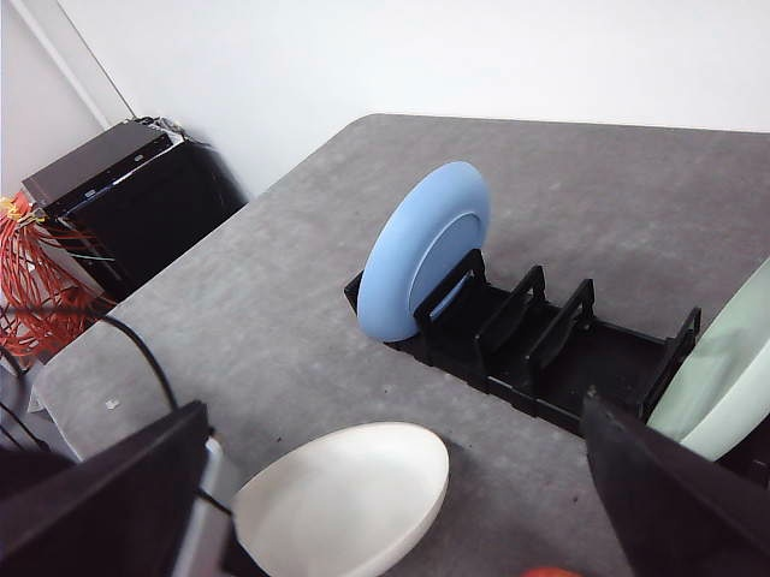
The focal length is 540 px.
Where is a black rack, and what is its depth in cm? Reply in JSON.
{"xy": [533, 354], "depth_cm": 45.4}
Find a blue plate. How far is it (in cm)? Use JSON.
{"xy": [439, 221], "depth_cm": 47.9}
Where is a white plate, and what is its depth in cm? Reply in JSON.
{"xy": [343, 505], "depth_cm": 48.3}
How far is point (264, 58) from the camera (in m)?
1.253
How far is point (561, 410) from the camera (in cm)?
46.1
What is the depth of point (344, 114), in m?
1.201
